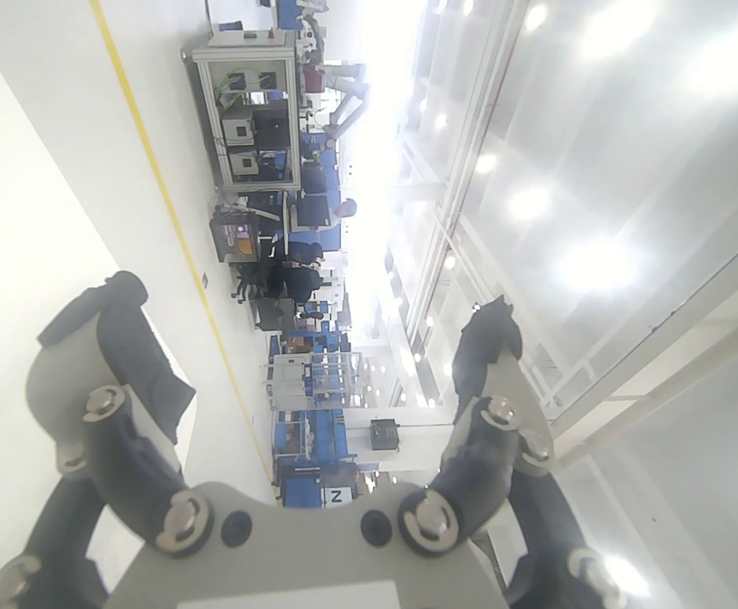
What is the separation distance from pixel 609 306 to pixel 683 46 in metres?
2.211

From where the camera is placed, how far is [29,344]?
322 millimetres

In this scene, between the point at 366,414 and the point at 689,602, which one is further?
the point at 366,414

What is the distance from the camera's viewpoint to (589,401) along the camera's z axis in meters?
3.856

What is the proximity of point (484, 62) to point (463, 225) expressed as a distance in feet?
7.572

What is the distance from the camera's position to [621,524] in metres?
4.171

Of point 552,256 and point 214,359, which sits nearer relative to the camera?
point 214,359

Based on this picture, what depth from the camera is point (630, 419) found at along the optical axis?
377.3 centimetres

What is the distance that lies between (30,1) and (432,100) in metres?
6.023

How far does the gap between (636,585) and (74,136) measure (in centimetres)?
616.5

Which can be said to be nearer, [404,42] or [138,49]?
[138,49]

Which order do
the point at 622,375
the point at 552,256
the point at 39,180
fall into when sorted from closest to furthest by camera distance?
the point at 39,180 → the point at 622,375 → the point at 552,256

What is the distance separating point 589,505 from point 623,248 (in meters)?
3.149

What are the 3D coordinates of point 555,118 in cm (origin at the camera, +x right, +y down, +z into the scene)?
(205.9, -214.4, 411.8)

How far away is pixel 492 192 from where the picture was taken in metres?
5.242

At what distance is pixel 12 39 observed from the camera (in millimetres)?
943

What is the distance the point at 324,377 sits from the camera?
6084 mm

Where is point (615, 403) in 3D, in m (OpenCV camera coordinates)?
(2.376, 0.986, 3.749)

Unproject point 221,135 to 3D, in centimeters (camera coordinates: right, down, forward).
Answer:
(-144.2, -162.6, 288.8)

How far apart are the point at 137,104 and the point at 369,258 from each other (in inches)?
193.93

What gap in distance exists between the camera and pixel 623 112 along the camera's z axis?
3439 mm

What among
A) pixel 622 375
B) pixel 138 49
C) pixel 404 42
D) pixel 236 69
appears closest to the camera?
pixel 138 49

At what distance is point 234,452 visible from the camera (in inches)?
132.88
